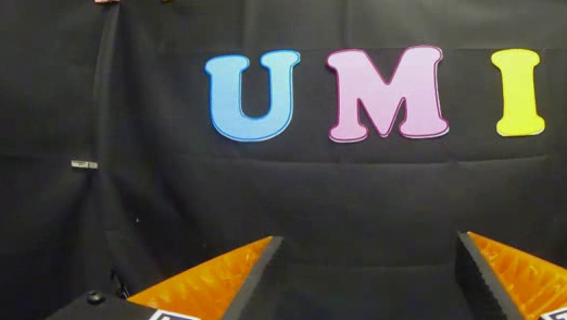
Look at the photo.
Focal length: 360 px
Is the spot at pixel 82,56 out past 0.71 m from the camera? Yes.
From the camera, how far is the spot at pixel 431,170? Depth: 0.962 m.
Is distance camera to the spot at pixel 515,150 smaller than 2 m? Yes.
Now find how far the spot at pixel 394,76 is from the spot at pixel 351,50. roughly 0.172 m
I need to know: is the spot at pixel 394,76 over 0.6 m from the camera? Yes.
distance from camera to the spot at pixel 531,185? Somewhere near 0.876 m.
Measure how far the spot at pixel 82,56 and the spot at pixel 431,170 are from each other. 1.357 m or so.
